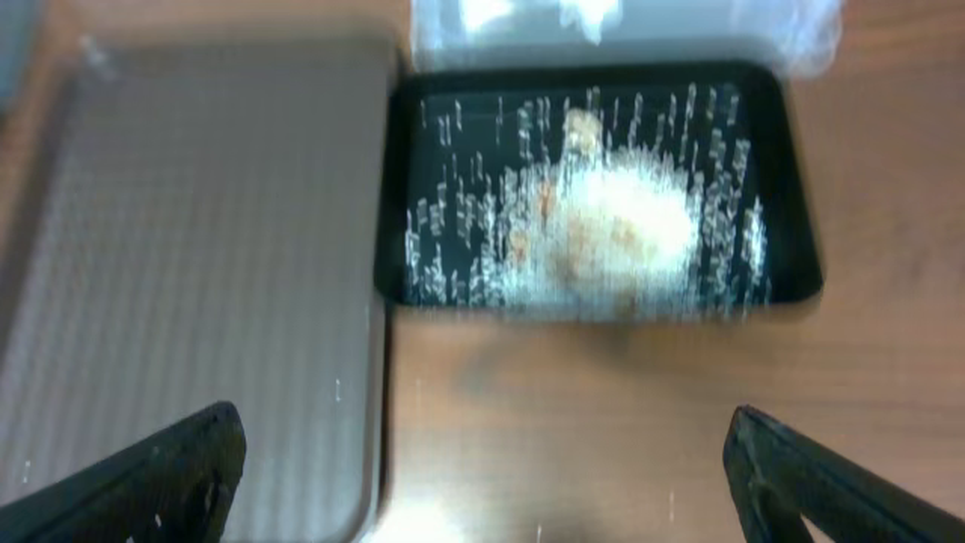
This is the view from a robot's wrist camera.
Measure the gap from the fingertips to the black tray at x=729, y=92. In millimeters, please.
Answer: 368
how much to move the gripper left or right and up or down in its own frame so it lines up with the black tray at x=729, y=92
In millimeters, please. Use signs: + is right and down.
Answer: (186, -40)
